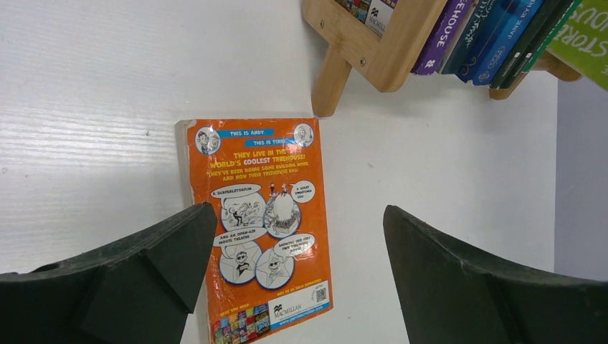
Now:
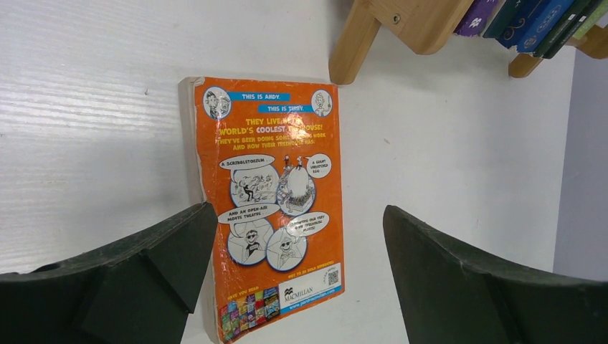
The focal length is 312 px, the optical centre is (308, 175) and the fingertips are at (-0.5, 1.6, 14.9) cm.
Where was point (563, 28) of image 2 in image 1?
[512, 64]
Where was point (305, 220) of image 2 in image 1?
[292, 242]
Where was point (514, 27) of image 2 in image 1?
[468, 64]
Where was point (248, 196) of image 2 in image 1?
[237, 221]
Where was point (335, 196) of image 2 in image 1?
[320, 219]
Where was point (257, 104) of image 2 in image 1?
[244, 139]
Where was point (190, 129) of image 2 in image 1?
[184, 164]
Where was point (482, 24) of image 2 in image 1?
[437, 64]
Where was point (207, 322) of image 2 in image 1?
[202, 336]
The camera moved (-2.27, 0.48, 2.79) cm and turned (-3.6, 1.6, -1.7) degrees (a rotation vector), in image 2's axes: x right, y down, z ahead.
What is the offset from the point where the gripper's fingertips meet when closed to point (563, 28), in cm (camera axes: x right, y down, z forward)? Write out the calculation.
In image 1: (512, 64)
Lens distortion: small
Without the rotation = (512, 64) rotated by (3.6, -1.6, 1.7) degrees = (508, 50)
Disparity in x = 508 − 563 = -55 px
Pixels from centre = 508 − 308 = 200 px
Depth = (focal length × move right − pixels from centre × move ahead) ÷ disparity = (312 × (-2.27) − 200 × 2.79) ÷ (-55) = (-708.24 − 558) ÷ (-55) = -1266.24 ÷ (-55) = 23.0 cm
Right of the camera ≈ 19.0 cm
Down from the camera ≈ -11.1 cm
From the fingertips = (right, down, depth) − fingertips = (19.0, -11.1, 23.0) − (-0.5, 1.6, 14.9) = (19.5, -12.7, 8.1) cm
If I closed now, would that point be between the fingertips? no
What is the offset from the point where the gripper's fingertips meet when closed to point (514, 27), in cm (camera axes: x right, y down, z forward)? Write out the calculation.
In image 1: (468, 64)
Lens distortion: small
Without the rotation = (468, 64) rotated by (3.6, -1.6, 1.7) degrees = (464, 48)
Disparity in x = 464 − 514 = -50 px
Pixels from centre = 464 − 308 = 156 px
Depth = (focal length × move right − pixels from centre × move ahead) ÷ disparity = (312 × (-2.27) − 156 × 2.79) ÷ (-50) = (-708.24 − 435.24) ÷ (-50) = -1143.48 ÷ (-50) = 22.9 cm
Right of the camera ≈ 15.4 cm
Down from the camera ≈ -11.0 cm
From the fingertips = (right, down, depth) − fingertips = (15.4, -11.0, 22.9) − (-0.5, 1.6, 14.9) = (15.9, -12.6, 8.0) cm
If I closed now, would that point be between the fingertips? no
